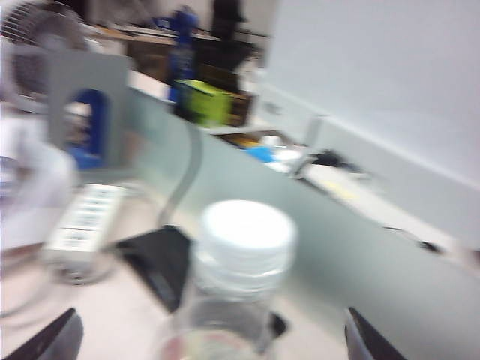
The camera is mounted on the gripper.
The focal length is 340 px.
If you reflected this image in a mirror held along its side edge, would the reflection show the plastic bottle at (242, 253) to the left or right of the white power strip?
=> Left
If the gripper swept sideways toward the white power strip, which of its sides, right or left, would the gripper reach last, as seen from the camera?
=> Left
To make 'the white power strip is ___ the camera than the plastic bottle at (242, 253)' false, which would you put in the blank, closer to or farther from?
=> Closer to
